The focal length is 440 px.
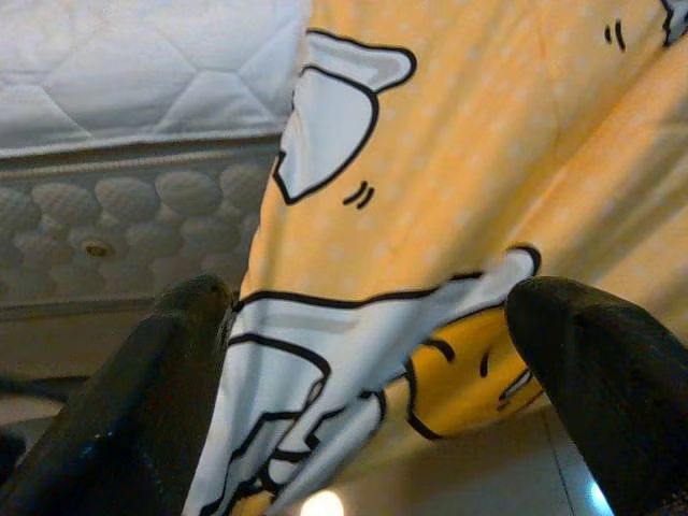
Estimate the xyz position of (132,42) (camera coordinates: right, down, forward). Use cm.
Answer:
(-19.7, -20.0, 40.6)

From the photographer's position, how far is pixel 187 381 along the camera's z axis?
0.242 feet

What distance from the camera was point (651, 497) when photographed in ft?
0.22

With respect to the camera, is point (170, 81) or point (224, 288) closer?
point (224, 288)

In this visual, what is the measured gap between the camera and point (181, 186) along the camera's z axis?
445 millimetres

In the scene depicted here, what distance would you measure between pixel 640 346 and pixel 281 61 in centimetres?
37.9

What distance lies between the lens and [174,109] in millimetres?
400

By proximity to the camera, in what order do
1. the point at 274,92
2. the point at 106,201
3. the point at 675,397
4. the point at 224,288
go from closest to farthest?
1. the point at 675,397
2. the point at 224,288
3. the point at 274,92
4. the point at 106,201

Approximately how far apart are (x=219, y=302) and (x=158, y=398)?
0.03 m

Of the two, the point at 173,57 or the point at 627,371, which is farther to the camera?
the point at 173,57

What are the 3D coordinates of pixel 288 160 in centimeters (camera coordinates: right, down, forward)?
(-3.5, -6.1, 28.2)

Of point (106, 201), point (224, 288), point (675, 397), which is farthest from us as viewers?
point (106, 201)

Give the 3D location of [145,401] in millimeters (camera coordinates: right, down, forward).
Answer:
(-28, 21, 61)

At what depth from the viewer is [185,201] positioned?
45.8cm

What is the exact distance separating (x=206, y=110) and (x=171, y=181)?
88 millimetres

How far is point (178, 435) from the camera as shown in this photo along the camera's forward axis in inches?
2.78

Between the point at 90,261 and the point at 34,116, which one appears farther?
the point at 90,261

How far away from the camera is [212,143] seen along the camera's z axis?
0.41 m

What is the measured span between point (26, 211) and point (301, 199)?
15.76 inches

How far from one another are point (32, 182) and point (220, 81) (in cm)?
23.6

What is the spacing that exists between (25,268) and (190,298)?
2.010ft

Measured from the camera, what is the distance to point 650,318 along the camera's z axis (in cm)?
7.3

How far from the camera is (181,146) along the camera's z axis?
0.42 metres
